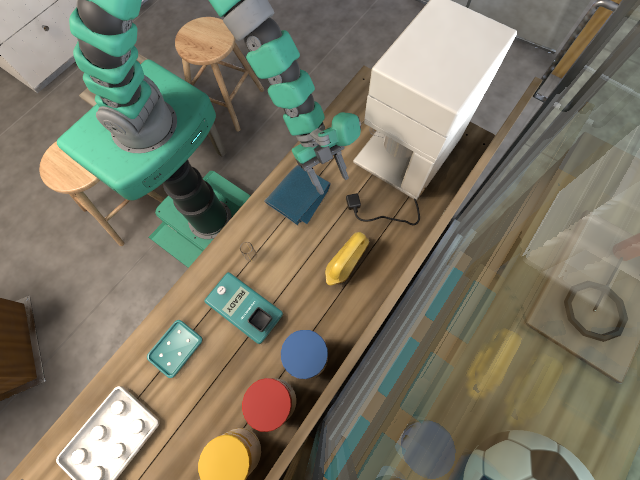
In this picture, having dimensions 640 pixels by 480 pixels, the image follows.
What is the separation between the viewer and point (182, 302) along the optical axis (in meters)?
1.00

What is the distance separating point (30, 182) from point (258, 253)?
1.83 metres

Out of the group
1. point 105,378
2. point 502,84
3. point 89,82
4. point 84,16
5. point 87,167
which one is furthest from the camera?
point 502,84

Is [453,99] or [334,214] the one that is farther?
[334,214]

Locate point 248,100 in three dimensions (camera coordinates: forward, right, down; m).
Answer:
(2.278, -0.426, -0.830)

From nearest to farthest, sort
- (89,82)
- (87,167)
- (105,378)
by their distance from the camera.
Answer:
(89,82)
(105,378)
(87,167)

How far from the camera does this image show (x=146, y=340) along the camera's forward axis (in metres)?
0.97

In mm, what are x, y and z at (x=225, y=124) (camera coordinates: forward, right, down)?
(2222, -549, -671)

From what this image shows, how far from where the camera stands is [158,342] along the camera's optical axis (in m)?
0.96

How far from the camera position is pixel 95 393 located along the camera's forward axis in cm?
93.3

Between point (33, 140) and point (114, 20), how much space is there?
77.46 inches

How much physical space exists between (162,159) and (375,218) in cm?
60.7

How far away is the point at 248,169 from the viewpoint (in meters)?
2.12

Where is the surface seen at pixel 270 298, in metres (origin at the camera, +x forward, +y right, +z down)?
(1.003, -0.130, 0.153)

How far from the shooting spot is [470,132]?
116.4 cm

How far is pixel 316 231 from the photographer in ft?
3.49

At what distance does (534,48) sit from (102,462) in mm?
2894

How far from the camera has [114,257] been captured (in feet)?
6.42

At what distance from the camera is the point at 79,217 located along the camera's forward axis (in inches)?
80.28

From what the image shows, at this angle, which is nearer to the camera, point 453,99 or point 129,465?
point 453,99

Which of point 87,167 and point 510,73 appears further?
point 510,73

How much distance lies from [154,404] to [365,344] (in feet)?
1.83

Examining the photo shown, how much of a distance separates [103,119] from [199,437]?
2.649 feet
